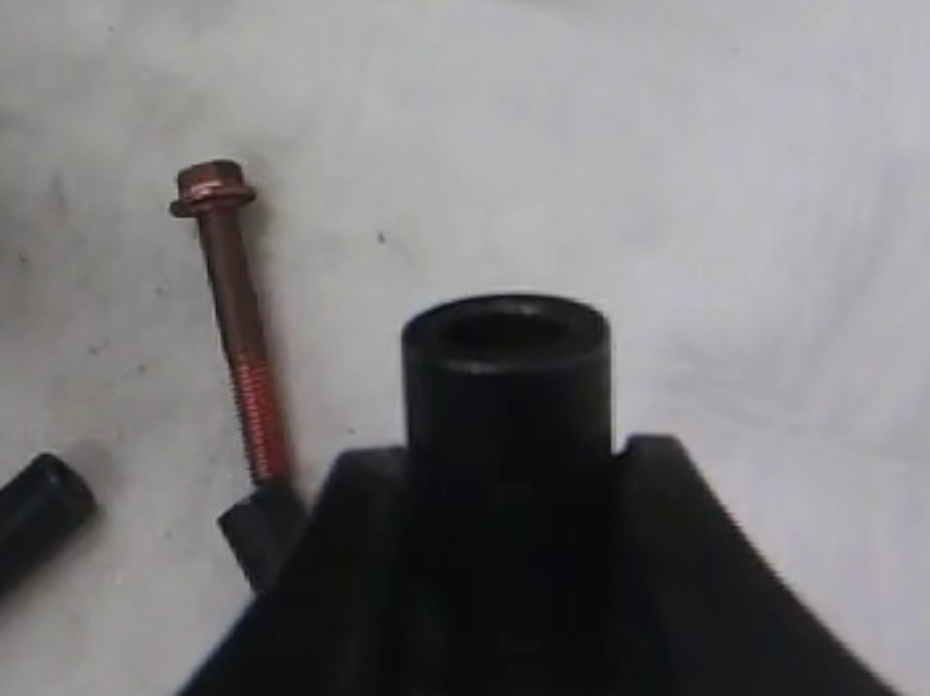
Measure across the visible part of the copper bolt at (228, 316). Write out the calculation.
Physical size ≈ 7.0 cm
Edge pixels: (207, 162), (248, 462)
Apparent size = √((248 − 207)² + (462 − 162)²) = 303 px
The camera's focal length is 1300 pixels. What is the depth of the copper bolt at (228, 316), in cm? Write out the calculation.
Distance from the camera = focal length × physical size / apparent size = 1300 × 7.0 / 303 = 30.0 cm
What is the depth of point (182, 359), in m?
0.311
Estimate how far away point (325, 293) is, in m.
0.314
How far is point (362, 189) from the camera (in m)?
0.320
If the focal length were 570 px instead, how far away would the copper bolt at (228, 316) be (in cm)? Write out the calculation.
Distance from the camera = focal length × physical size / apparent size = 570 × 7.0 / 303 = 13.2 cm
